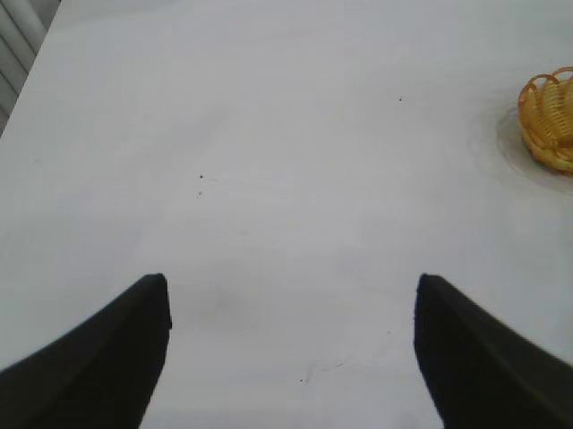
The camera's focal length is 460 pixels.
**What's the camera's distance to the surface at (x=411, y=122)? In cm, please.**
roughly 46.9 centimeters

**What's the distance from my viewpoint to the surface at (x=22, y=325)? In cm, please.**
roughly 34.7 centimeters

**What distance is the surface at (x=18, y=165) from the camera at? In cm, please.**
roughly 43.3 centimeters

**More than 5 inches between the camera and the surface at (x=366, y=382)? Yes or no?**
yes

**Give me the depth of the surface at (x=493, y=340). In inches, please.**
roughly 3.4 inches

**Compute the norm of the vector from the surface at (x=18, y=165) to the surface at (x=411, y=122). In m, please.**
roughly 0.379 meters

